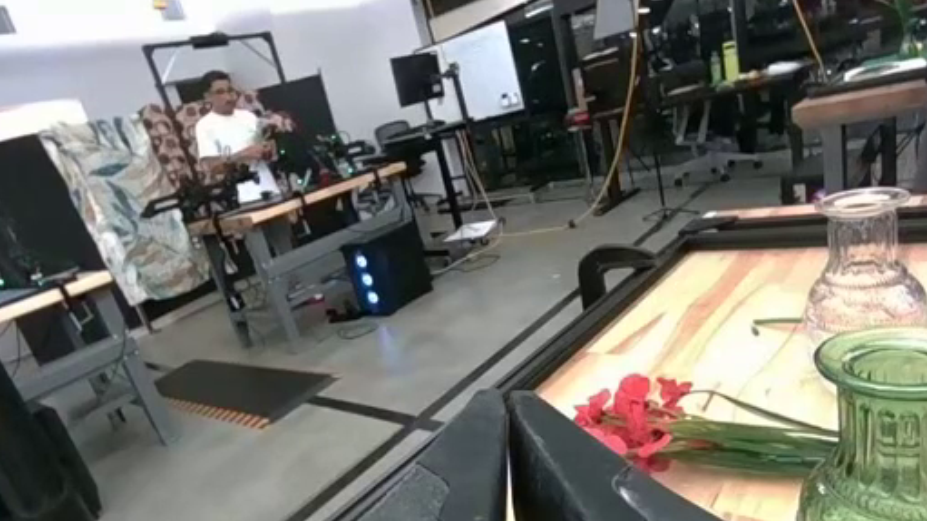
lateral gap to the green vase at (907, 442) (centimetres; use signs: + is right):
+14.5
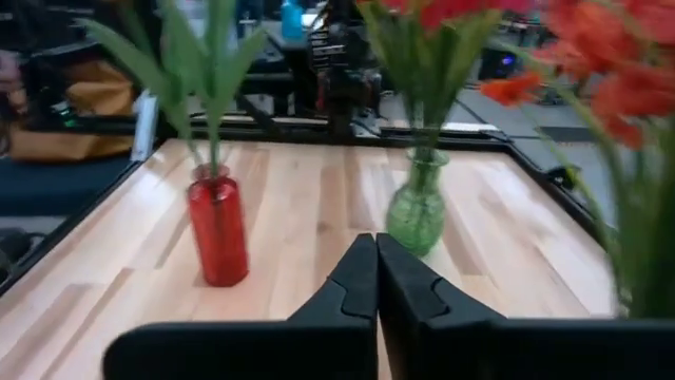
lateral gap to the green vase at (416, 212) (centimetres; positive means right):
+7.4
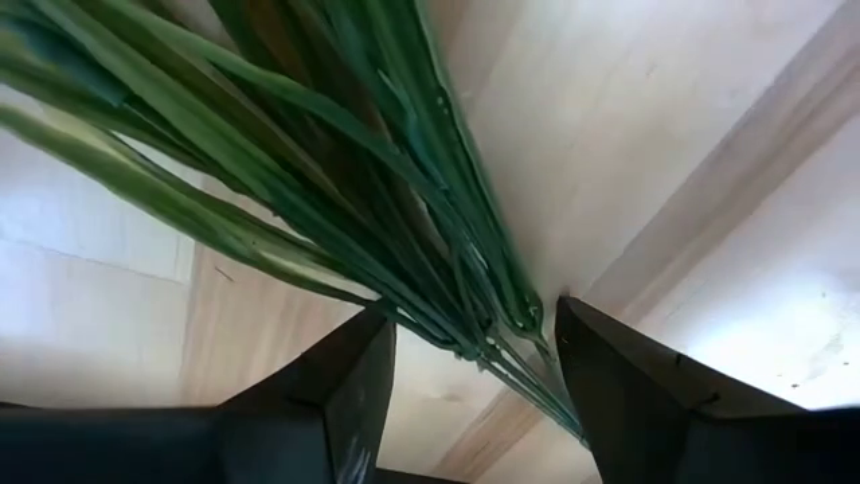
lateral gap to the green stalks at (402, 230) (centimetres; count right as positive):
-1.7
